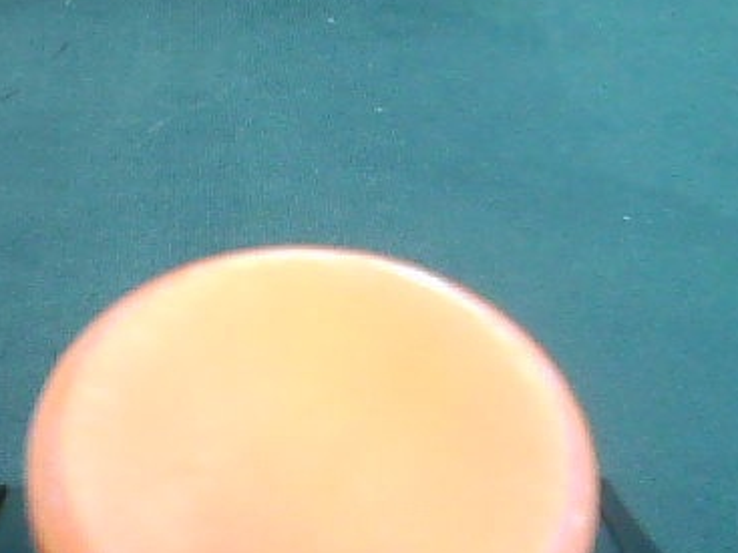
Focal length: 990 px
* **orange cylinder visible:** Y.
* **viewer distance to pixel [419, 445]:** 0.08 meters.
